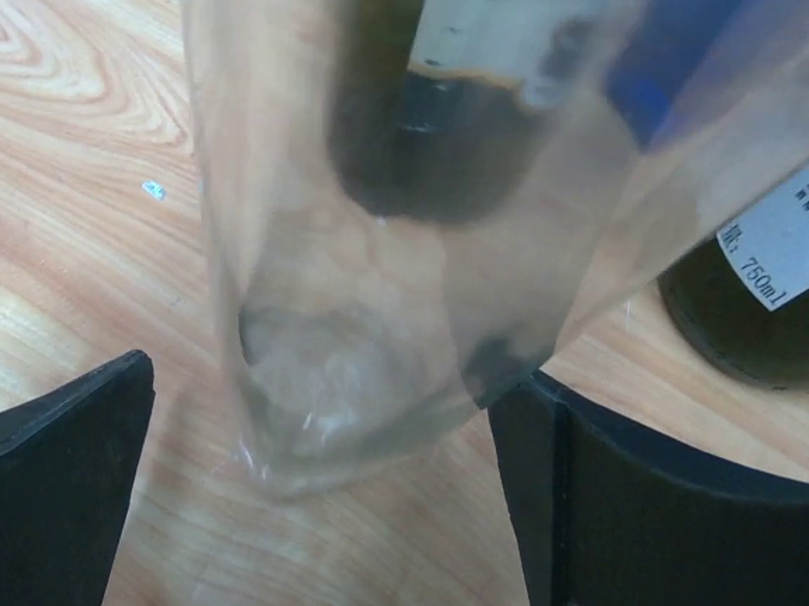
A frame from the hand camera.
Question: Which way must you shift to be aligned with the wine bottle at (805, 296): left or right?
A. left
B. right
Answer: B

Question: Project the fingertip-to-wine bottle at (805, 296) vector onto the approach axis: how long is it in centimetres?
Answer: 2.1 cm.

